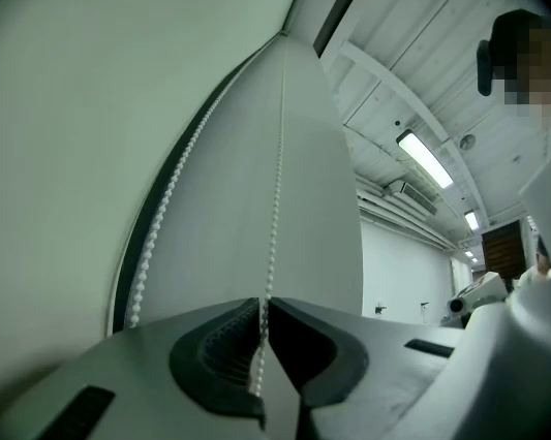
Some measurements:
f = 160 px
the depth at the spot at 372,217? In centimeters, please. 231.5 cm
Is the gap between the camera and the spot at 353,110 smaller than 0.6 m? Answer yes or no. No
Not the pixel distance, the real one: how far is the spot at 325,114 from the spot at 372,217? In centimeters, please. 253.0 cm
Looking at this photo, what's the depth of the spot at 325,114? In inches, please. 10.3 in
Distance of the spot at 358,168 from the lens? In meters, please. 1.871 m
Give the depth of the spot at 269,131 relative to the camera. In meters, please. 0.184 m
